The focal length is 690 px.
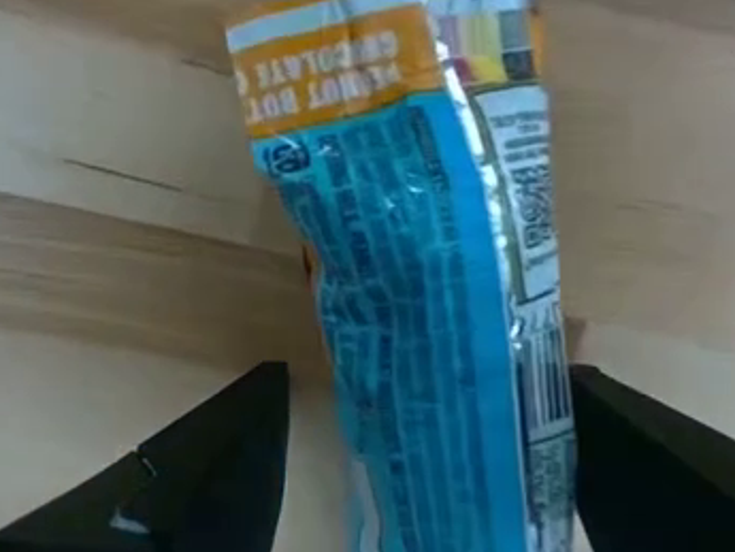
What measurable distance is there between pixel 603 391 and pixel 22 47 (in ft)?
0.308

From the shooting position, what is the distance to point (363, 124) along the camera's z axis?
8.2cm

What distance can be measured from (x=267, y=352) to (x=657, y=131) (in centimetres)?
6.8

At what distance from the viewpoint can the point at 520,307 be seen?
0.085 m

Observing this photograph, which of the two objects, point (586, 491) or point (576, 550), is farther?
point (576, 550)

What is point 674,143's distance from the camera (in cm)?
10.1

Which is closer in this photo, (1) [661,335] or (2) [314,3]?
(2) [314,3]

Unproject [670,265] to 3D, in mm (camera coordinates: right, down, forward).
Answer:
(47, -2, 107)

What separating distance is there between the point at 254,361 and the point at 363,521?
3.1 cm

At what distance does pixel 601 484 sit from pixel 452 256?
3.7 centimetres

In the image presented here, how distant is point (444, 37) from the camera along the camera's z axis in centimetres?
8.2

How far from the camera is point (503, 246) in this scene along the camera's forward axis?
0.272 feet

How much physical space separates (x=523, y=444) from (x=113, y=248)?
0.218 ft

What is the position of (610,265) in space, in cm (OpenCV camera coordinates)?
(3.7, -0.2, 10.7)

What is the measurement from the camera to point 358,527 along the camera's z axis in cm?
9.9

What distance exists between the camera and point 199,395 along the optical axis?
11.4 cm

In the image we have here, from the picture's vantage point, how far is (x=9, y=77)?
0.097 meters

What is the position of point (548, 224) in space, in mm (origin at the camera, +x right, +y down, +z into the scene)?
(23, -6, 88)

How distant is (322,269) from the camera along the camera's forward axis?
8.9cm

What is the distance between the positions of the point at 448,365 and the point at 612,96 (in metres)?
0.046
